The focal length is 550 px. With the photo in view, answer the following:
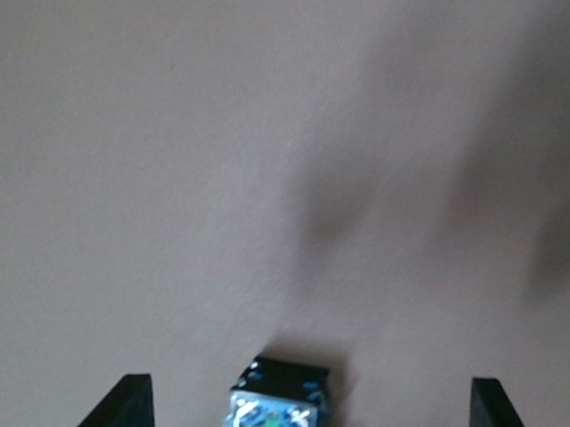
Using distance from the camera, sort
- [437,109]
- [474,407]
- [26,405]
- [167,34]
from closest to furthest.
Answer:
1. [474,407]
2. [437,109]
3. [167,34]
4. [26,405]

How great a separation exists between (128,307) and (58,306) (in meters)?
0.034

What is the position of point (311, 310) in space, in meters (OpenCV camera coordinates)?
(0.011, 0.039, 0.222)

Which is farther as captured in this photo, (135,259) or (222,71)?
(135,259)

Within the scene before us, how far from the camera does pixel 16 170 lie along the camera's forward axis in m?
0.245

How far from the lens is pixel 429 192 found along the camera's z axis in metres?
0.198

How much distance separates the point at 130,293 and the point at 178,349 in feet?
0.104

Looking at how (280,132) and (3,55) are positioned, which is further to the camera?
(3,55)

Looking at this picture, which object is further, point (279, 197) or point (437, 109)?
point (279, 197)

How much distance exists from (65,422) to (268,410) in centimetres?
11.7

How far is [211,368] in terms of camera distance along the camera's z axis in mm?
240

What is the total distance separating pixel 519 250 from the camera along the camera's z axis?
0.193m

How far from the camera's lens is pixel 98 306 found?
0.249m

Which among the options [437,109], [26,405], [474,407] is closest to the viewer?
[474,407]

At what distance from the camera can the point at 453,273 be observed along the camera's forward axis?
0.664ft

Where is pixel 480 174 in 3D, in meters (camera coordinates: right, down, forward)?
(0.071, -0.014, 0.191)

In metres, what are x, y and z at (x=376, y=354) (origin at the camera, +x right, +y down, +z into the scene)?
(0.037, 0.056, 0.218)

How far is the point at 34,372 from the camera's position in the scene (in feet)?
0.875

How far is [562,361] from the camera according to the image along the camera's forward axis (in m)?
0.198

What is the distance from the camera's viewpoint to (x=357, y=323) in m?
0.217

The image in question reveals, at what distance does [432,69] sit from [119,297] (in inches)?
6.30

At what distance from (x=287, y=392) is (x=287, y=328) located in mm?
28

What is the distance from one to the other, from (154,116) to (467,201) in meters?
0.125
